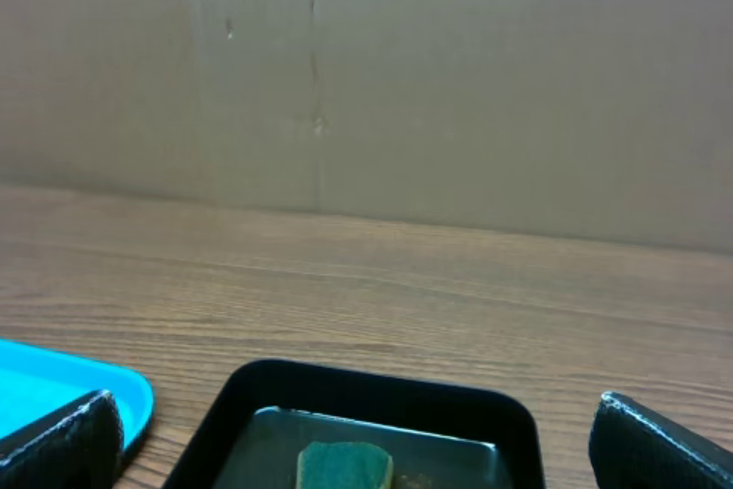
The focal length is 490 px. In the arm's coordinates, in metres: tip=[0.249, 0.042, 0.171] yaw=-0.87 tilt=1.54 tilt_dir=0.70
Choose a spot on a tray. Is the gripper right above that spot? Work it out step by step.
Tray: at (453, 430)
Spot straight below the gripper: below the image
Error right in the image ≈ 0.067 m
Error up in the image ≈ 0.159 m
Image right, in the arm's axes = (cos(yaw), sin(yaw)) = (cos(-0.87), sin(-0.87)) = (0.645, -0.764)
Image up, in the arm's axes = (-sin(yaw), cos(yaw)) = (0.764, 0.645)
Move = error right × image right + error up × image up = 0.067 × (0.645, -0.764) + 0.159 × (0.764, 0.645) = (0.165, 0.051) m
Goal = tip + move = (0.249, 0.042) + (0.165, 0.051) = (0.414, 0.093) m
Length of the move = √(0.165² + 0.051²) = 0.173 m
Lined up (within 0.02 m)? 0.173 ≥ 0.02, so no
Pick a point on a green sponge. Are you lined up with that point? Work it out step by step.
Green sponge: at (346, 468)
Spot straight below the gripper: below the image
Error right in the image ≈ -0.002 m
Error up in the image ≈ 0.113 m
Image right, in the arm's axes = (cos(yaw), sin(yaw)) = (cos(-0.87), sin(-0.87)) = (0.645, -0.764)
Image up, in the arm's axes = (-sin(yaw), cos(yaw)) = (0.764, 0.645)
Move = error right × image right + error up × image up = -0.002 × (0.645, -0.764) + 0.113 × (0.764, 0.645) = (0.085, 0.074) m
Goal = tip + move = (0.249, 0.042) + (0.085, 0.074) = (0.334, 0.116) m
Length of the move = √(0.085² + 0.074²) = 0.113 m
Lined up (within 0.02 m)? 0.113 ≥ 0.02, so no
